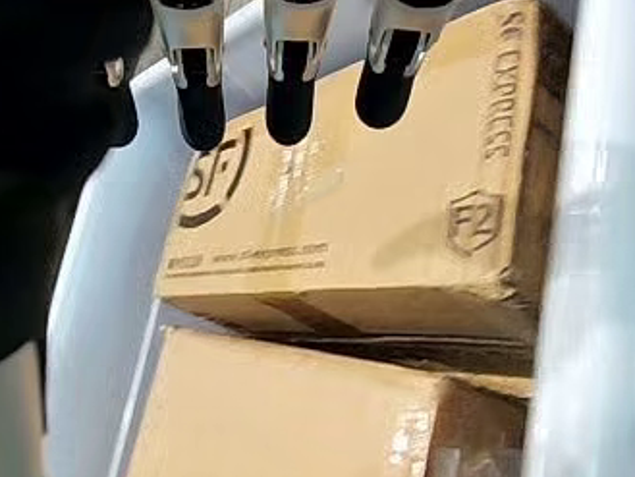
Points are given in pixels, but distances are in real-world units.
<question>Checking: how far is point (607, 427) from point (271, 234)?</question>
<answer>19 cm.</answer>
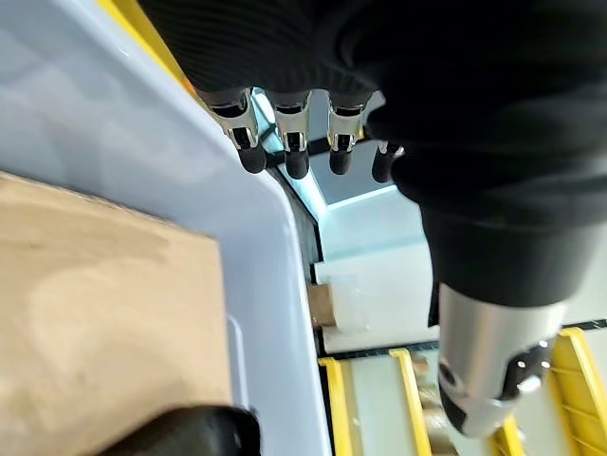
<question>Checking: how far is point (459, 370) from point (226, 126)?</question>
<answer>14 cm.</answer>
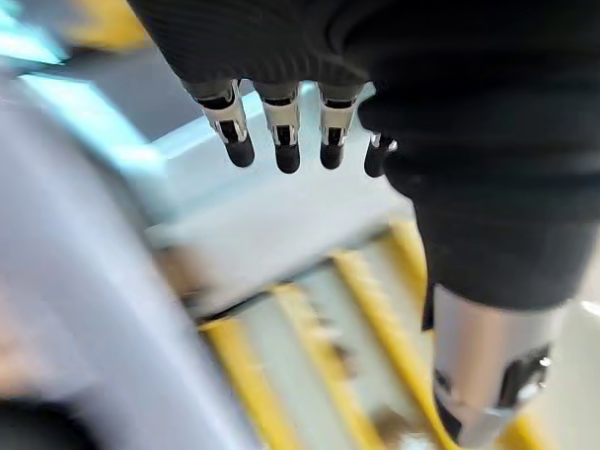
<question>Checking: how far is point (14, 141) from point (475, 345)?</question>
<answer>26 cm.</answer>
